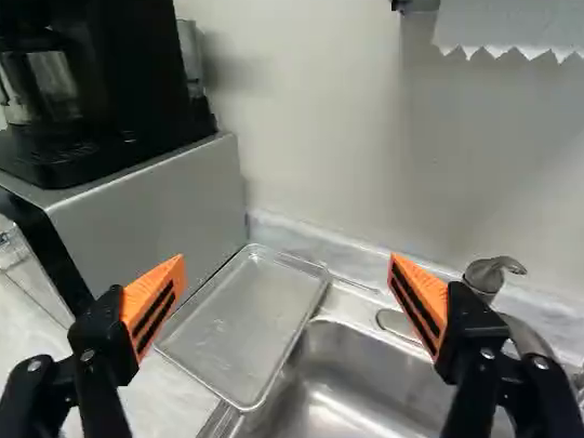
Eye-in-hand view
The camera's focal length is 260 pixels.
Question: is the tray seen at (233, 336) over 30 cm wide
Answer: No

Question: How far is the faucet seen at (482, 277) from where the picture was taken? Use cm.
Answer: 37.4 cm

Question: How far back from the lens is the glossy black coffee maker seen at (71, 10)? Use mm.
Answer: 301 mm

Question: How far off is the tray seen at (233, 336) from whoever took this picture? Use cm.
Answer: 48.4 cm

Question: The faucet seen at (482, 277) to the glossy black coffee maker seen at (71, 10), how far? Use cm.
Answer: 64.8 cm

